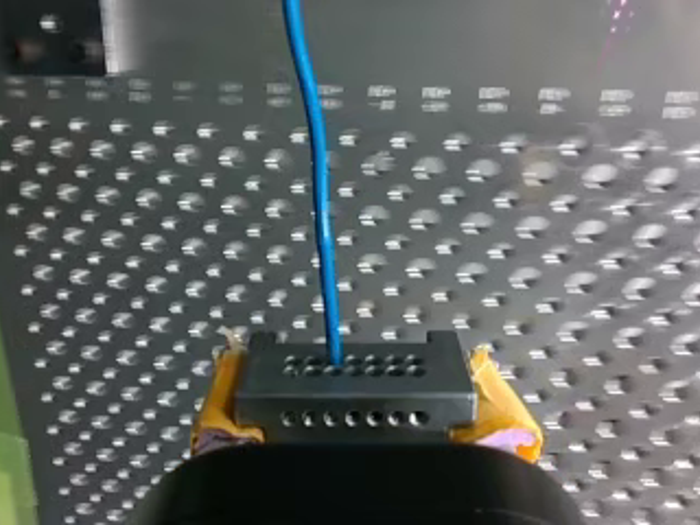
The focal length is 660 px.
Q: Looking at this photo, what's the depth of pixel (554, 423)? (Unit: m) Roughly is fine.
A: approximately 0.27m
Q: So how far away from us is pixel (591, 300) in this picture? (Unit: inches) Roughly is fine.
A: approximately 10in
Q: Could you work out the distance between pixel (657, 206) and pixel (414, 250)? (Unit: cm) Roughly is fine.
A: approximately 9cm
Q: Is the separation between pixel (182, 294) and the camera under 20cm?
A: no
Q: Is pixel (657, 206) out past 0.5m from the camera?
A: no
